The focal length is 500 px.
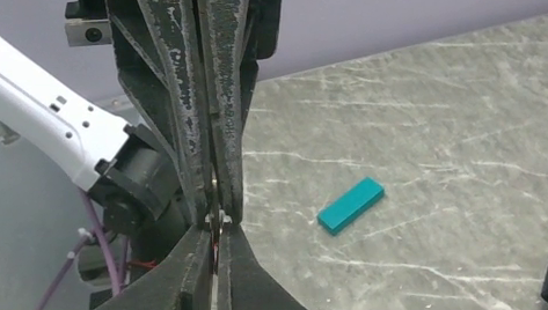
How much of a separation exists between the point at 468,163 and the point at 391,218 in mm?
111

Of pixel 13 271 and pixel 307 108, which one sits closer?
pixel 13 271

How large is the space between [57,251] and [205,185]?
51.2 cm

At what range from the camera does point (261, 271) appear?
3.98 inches

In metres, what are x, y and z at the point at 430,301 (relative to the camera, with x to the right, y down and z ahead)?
(0.141, 0.134, 0.465)

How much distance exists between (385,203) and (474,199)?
89 mm

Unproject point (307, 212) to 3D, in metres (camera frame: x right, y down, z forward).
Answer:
(0.036, 0.064, 0.558)

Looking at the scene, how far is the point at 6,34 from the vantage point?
2.195 ft

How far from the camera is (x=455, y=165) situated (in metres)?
0.568

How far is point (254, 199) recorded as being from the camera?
0.583 metres

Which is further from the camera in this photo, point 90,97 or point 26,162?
point 90,97

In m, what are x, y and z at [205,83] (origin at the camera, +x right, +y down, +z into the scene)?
(-0.018, -0.019, 0.131)

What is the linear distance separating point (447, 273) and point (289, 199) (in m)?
0.184

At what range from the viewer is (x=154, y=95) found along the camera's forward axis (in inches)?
6.47

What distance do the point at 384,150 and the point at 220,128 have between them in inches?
19.35

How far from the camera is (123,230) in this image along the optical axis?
1.527ft

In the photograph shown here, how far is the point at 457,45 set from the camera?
711 mm

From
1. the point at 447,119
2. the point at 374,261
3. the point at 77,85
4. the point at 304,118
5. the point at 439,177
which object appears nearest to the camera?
the point at 374,261

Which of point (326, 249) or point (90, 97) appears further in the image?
point (90, 97)

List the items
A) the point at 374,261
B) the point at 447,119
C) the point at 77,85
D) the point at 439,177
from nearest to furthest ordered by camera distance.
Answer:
the point at 374,261, the point at 439,177, the point at 447,119, the point at 77,85

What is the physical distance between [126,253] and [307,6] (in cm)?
41.1

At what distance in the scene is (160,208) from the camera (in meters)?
0.453

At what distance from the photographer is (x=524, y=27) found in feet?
2.334
